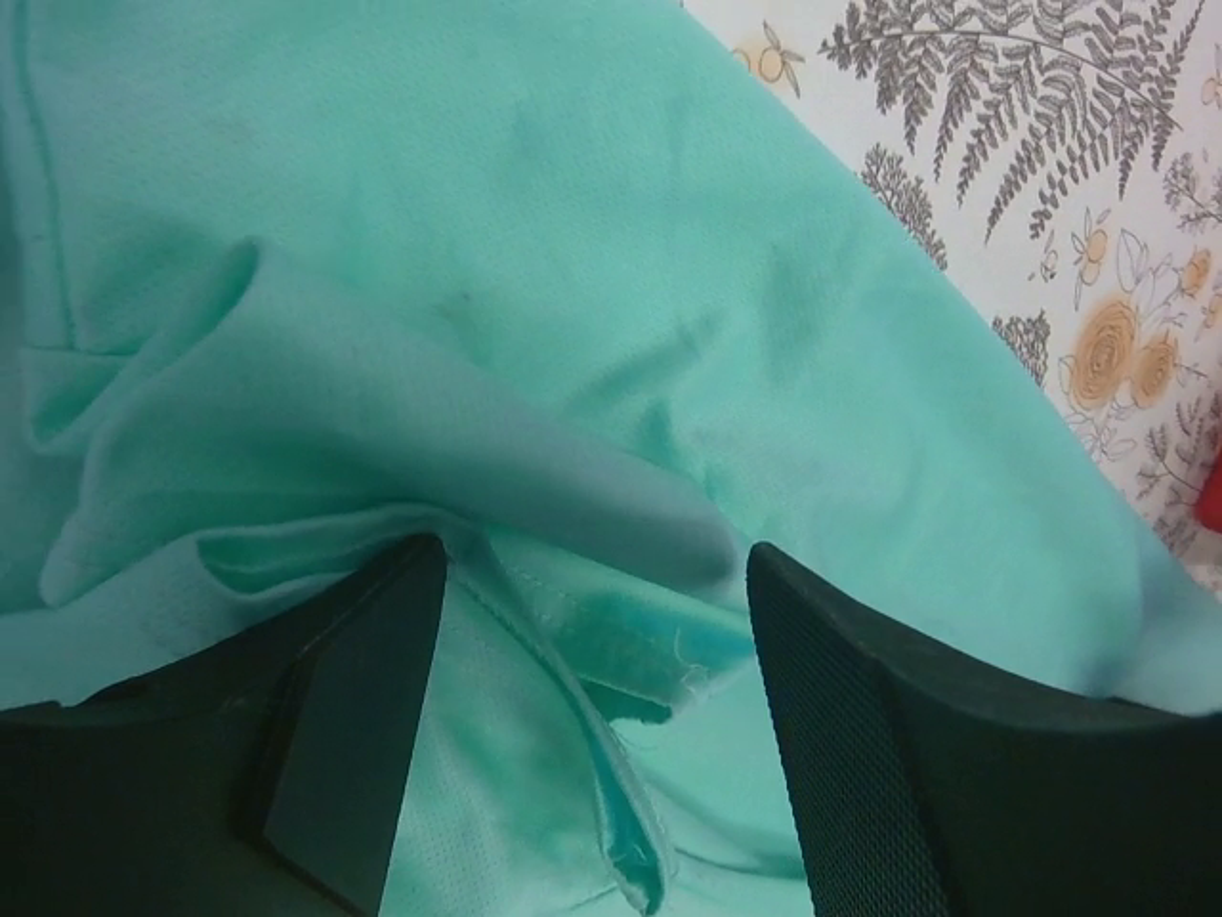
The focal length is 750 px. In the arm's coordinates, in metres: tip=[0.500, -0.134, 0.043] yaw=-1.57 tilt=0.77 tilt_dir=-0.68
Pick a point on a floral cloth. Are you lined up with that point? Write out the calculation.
Floral cloth: at (1037, 138)
Going straight down, the gripper lands at: (576, 546)
Gap right in the picture ≈ 0.157 m
Gap up in the picture ≈ 0.088 m
Picture right, in the arm's axes = (cos(yaw), sin(yaw)) = (cos(-1.57), sin(-1.57)) = (0.001, -1.000)
Picture up, in the arm's axes = (-sin(yaw), cos(yaw)) = (1.000, 0.001)
Move = gap right × picture right + gap up × picture up = 0.157 × (0.001, -1.000) + 0.088 × (1.000, 0.001) = (0.088, -0.157) m
Goal = tip + move = (0.500, -0.134) + (0.088, -0.157) = (0.588, -0.291) m
Length of the move = √(0.088² + (-0.157)²) = 0.180 m
Lined up (within 0.02 m)? 0.180 ≥ 0.02, so no
